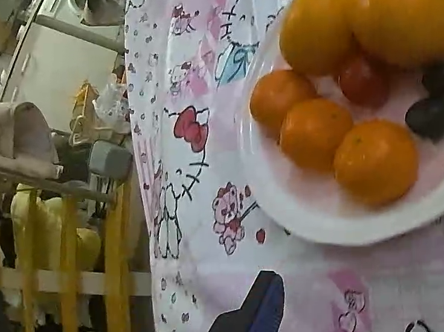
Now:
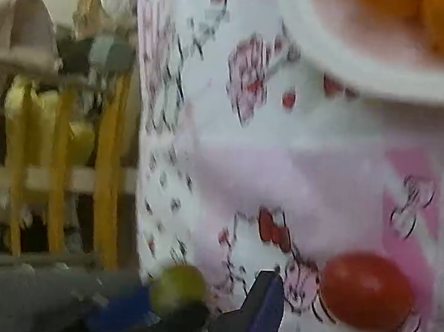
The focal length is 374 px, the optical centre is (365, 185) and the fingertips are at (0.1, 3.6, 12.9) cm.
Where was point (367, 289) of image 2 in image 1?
out of view
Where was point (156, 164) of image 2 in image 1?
[166, 285]
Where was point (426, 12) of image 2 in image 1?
[337, 175]
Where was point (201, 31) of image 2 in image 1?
[187, 177]
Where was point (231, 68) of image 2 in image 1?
[215, 211]
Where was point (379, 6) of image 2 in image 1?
[308, 167]
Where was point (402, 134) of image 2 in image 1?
[338, 261]
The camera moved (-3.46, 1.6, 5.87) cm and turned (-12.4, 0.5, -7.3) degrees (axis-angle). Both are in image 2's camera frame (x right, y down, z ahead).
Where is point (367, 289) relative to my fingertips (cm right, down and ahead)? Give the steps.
In image 1: out of view, so can't triangulate
Depth by eye ≈ 13.8 cm
Right of the camera = (x - centre x) · depth / focal length = (367 - 365) · 13.8 / 374 = 0.1 cm
Down from the camera = (y - centre y) · depth / focal length = (289 - 185) · 13.8 / 374 = 3.8 cm
From the fingertips = (right, down, depth) - fingertips = (0.1, 3.8, 13.8) - (0.1, 3.6, 12.9) = (0.0, 0.2, 0.9) cm
Would closing now pinch that exact spot? maybe
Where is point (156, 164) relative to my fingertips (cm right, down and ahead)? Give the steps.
In image 1: (166, 285)
Lens distortion: too large to triangulate
Depth by eye ≈ 22.6 cm
Right of the camera ≈ -14.3 cm
Down from the camera ≈ -1.4 cm
From the fingertips = (right, down, depth) - fingertips = (-14.3, -1.4, 22.6) - (0.1, 3.6, 12.9) = (-14.4, -5.0, 9.7) cm
Would closing now pinch that exact spot? no
